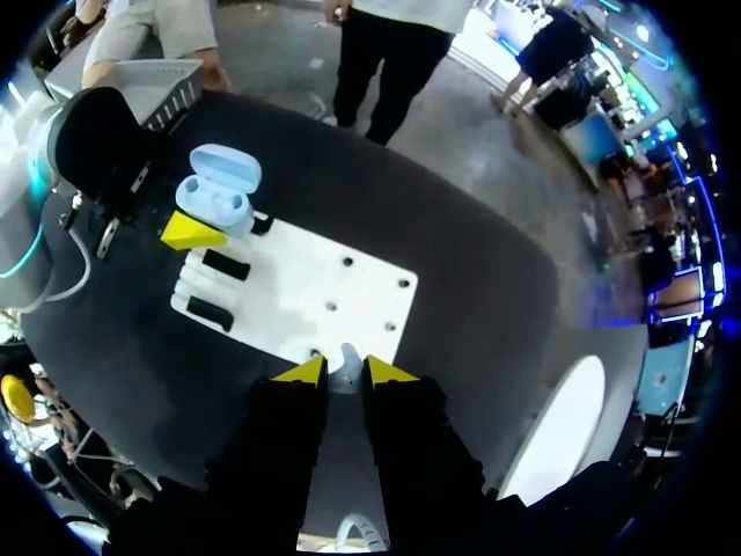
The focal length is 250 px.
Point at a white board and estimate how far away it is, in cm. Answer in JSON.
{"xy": [302, 301], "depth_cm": 28.8}
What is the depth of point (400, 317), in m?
0.31
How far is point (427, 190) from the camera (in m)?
0.36
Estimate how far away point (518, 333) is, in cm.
35.9
